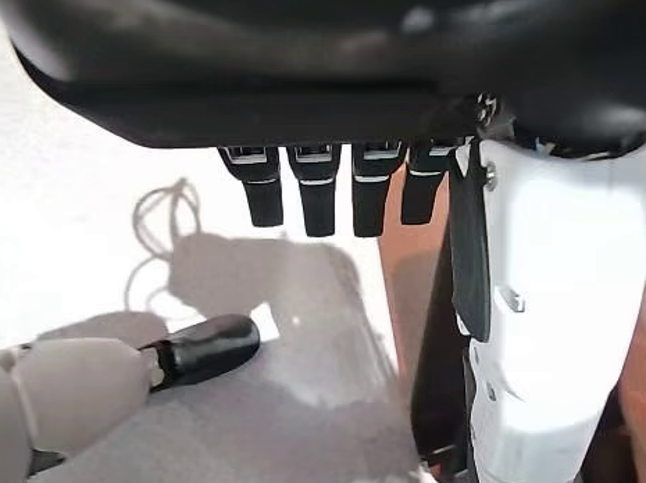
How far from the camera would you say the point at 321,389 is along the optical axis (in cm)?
51.4

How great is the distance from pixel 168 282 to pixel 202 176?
0.434 ft

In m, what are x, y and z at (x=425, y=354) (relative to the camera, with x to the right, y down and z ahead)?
(0.103, 0.115, 0.441)

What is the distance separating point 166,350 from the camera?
454 mm

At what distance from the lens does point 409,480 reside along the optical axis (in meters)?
0.51

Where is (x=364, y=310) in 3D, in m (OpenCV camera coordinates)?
(0.051, 0.086, 0.546)

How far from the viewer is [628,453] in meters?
0.24

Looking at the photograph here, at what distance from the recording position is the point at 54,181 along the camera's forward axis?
1.693 feet

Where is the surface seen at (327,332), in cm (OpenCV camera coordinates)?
(0.5, 11.0, 53.1)

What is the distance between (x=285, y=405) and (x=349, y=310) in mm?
133

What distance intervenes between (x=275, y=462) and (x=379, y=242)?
0.29 m

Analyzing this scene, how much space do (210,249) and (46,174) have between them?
0.20 m

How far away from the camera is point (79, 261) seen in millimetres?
501

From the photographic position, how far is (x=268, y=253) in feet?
1.78

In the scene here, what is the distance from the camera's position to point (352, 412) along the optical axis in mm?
514

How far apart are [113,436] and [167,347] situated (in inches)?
4.51

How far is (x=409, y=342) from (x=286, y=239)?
0.20 meters

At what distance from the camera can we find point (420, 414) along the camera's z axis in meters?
0.49
